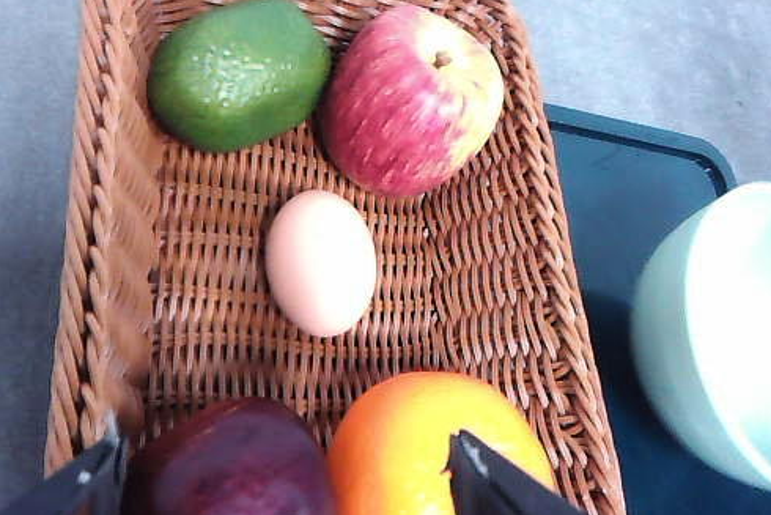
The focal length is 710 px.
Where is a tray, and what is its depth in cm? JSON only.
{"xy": [636, 180], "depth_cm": 41.8}
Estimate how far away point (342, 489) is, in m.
0.24
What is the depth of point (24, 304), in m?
0.27
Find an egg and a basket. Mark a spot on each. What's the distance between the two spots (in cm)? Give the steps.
Egg: at (321, 248), depth ≈ 27.0 cm
Basket: at (173, 326), depth ≈ 27.7 cm
Gap across the image ≈ 6.5 cm
Depth gap = 27.7 - 27.0 = 0.7 cm
Straight-line distance = √(gap across the image² + depth gap²) = √(6.5² + 0.7²) = 6.5 cm
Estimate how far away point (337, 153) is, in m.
0.31
